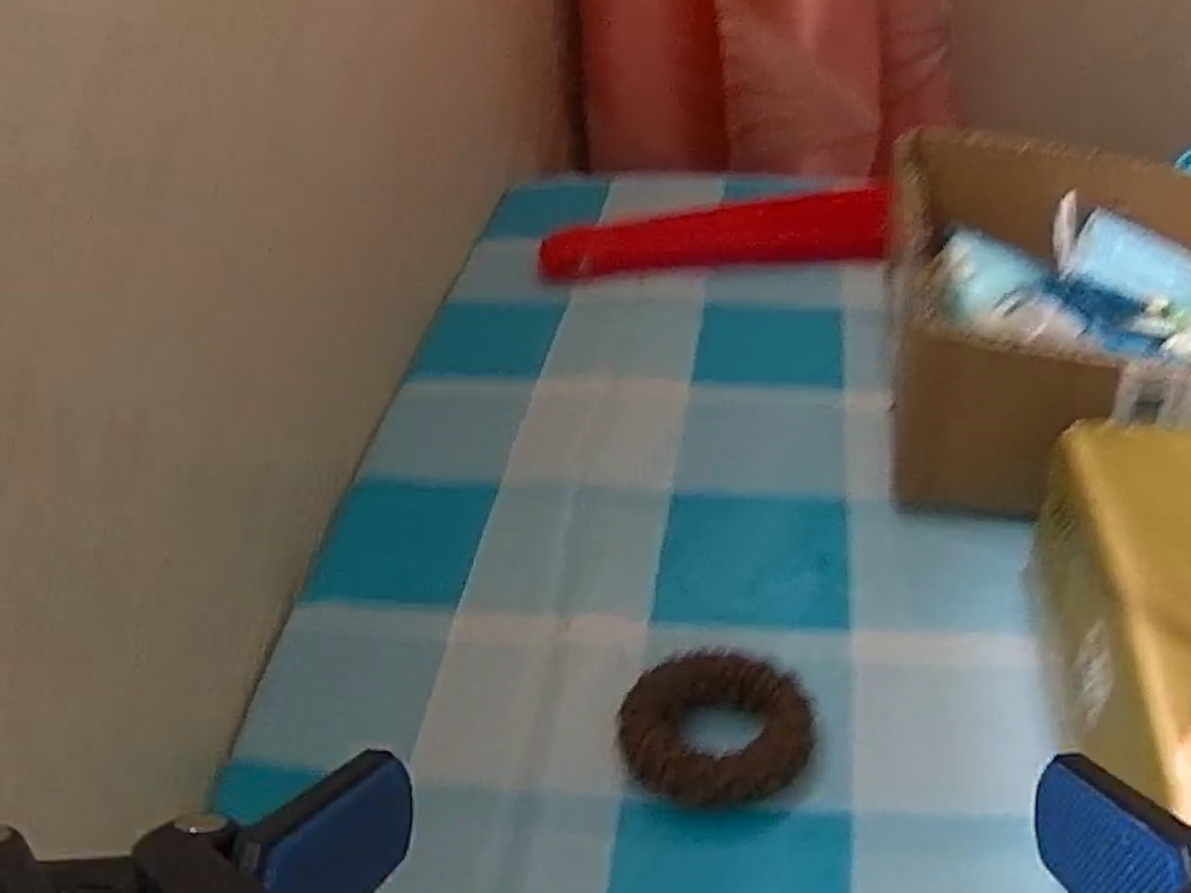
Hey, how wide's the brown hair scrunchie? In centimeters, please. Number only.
4.7

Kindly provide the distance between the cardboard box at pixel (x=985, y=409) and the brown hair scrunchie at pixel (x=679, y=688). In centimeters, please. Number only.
11.2

